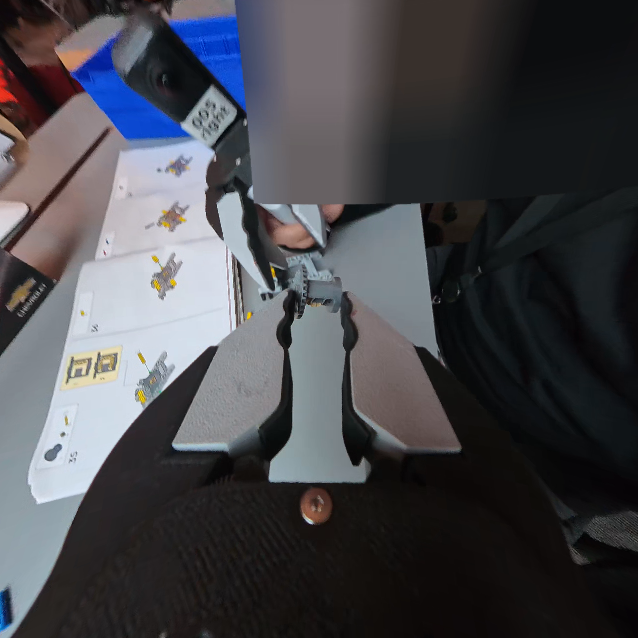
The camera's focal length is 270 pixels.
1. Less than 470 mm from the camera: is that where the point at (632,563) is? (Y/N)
Y
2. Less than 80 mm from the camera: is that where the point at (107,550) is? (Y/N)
Y
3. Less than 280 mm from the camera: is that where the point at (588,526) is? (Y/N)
N
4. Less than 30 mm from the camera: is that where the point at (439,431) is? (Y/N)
N
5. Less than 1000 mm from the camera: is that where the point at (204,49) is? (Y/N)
Y
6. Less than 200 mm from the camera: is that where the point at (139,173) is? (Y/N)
N
